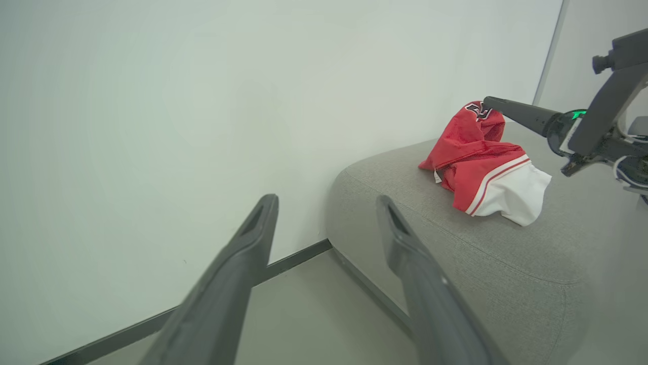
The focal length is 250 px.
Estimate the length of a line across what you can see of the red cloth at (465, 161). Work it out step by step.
True span ≈ 17.4 cm
Endpoints: (442, 185), (504, 124)
Apparent span = √((504 - 442)² + (185 - 124)²) = 87 px
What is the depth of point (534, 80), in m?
1.265
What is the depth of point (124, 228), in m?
0.469
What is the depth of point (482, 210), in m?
0.406
